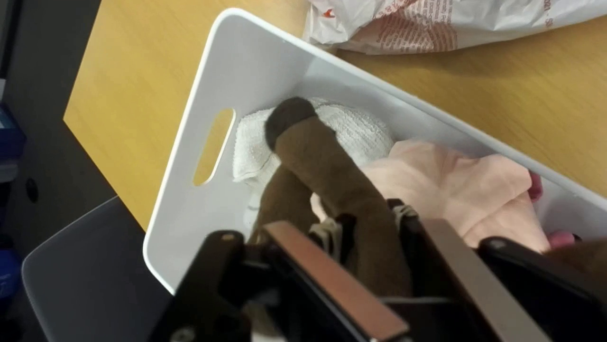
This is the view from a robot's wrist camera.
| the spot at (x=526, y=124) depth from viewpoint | 327 millimeters |
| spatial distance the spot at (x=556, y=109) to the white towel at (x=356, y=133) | 180 millimeters |
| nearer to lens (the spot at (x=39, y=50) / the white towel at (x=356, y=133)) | the white towel at (x=356, y=133) |
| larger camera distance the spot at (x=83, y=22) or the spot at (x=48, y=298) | the spot at (x=83, y=22) |
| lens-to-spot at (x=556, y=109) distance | 314 millimeters |
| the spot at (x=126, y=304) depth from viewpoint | 662 millimeters |
